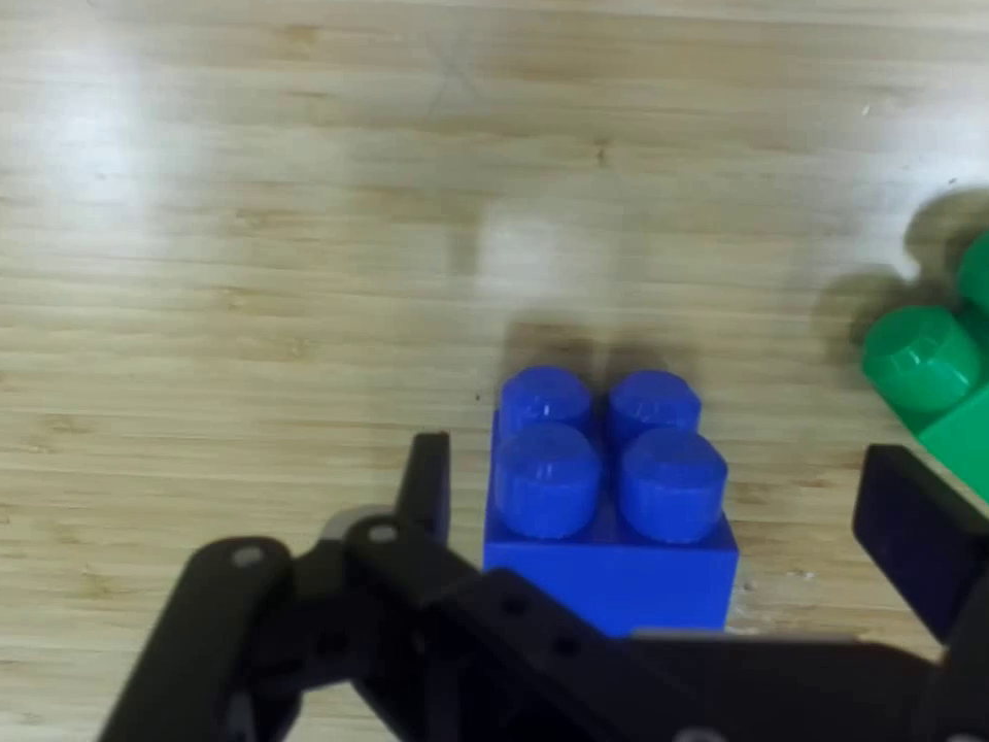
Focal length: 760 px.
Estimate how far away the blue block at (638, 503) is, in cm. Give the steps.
Real size ≈ 5.8 cm
Edge pixels: (488, 500), (720, 506)
Apparent size = √((720 - 488)² + (506 - 500)²) = 232 px
Depth = focal length × real size / apparent size = 760 × 5.8 / 232 = 19.0 cm
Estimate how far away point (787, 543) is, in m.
0.27
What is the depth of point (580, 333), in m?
0.23
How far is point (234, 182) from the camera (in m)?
0.21
